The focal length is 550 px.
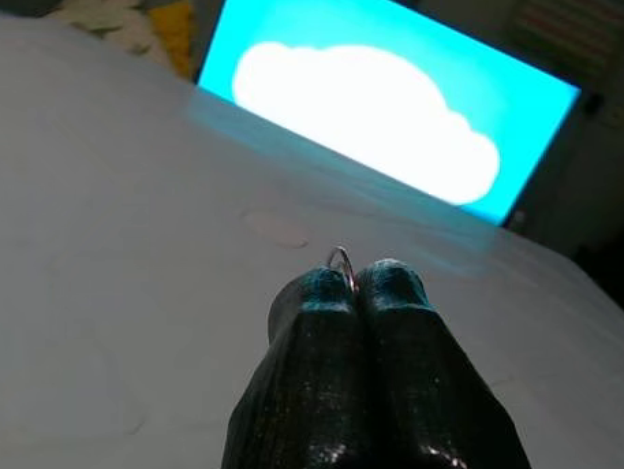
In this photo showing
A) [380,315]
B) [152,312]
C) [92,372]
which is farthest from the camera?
[152,312]

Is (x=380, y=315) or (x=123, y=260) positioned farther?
(x=123, y=260)

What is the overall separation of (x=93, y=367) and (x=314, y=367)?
139 mm

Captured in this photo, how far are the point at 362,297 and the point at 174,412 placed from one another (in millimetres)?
111

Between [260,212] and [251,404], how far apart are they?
0.326 m

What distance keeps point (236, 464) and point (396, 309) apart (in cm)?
3.1

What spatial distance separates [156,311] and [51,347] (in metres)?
0.050

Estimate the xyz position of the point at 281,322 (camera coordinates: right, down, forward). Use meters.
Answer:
(-0.004, 0.013, 0.079)

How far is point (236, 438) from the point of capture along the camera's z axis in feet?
0.202

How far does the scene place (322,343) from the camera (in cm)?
6.7

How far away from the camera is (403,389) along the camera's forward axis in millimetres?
64

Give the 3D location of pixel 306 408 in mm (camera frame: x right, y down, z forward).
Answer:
(-1, 19, 59)

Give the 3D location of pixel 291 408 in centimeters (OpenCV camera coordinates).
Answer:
(-0.2, 1.9, 6.0)

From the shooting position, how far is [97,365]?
0.592 feet

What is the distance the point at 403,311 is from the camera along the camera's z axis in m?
0.076

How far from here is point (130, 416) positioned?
165mm

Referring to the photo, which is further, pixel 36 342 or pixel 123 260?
pixel 123 260

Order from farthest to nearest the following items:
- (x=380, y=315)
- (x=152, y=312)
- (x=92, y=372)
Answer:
(x=152, y=312), (x=92, y=372), (x=380, y=315)

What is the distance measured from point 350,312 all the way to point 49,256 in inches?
7.43

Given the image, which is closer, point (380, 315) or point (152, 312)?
point (380, 315)

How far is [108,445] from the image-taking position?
0.152m

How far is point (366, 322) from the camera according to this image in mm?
79

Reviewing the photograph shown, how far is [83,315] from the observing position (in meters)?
0.201
